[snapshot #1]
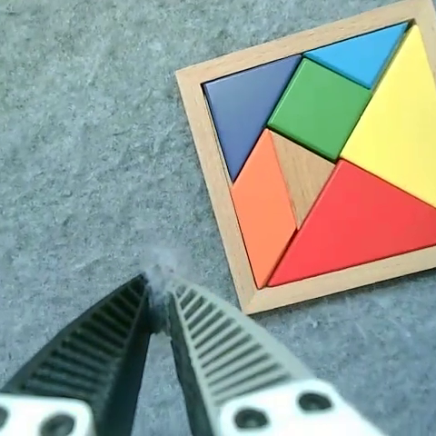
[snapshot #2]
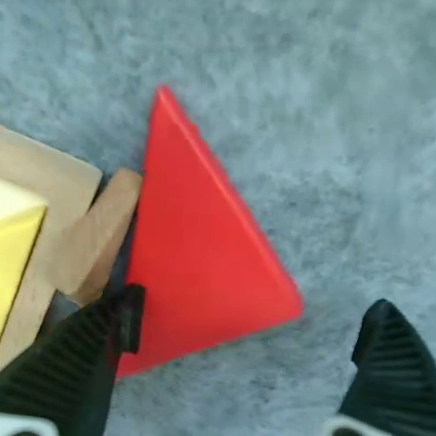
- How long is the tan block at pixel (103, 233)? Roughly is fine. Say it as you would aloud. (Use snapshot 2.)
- Three centimetres.
